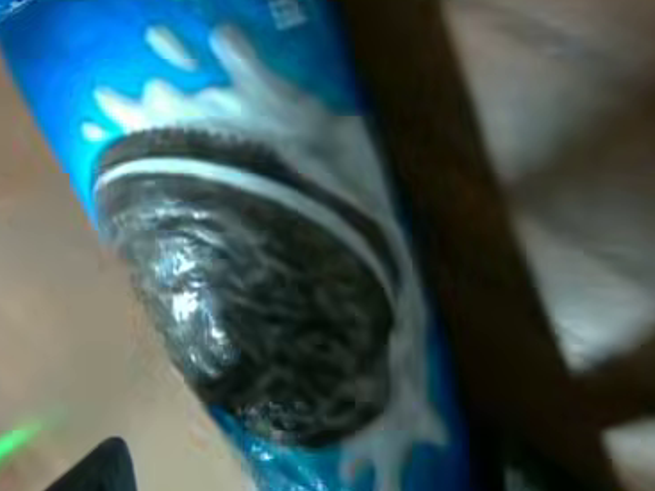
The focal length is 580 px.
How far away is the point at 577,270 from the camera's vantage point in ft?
0.244

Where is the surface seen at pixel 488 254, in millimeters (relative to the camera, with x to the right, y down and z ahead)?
(22, 1, 81)

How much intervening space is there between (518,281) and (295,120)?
1.48 inches

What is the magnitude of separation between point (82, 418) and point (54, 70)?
0.177 metres

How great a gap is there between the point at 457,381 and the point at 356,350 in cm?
2.8

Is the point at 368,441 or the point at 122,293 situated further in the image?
the point at 122,293

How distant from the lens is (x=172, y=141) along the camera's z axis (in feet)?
0.225

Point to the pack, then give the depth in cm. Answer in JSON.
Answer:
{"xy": [261, 266], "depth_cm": 7.0}

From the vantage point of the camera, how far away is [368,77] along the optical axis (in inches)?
3.26

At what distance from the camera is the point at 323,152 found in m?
0.068

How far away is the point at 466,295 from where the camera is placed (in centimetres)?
8.6

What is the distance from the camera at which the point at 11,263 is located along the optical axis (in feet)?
0.655

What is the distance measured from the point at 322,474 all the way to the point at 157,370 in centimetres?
9.5

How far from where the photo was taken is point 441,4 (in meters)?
0.073

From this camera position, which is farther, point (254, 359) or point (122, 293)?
point (122, 293)

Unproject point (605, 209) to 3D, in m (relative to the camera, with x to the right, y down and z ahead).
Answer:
(0.032, -0.004, 0.070)

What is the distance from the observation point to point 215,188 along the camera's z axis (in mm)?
69
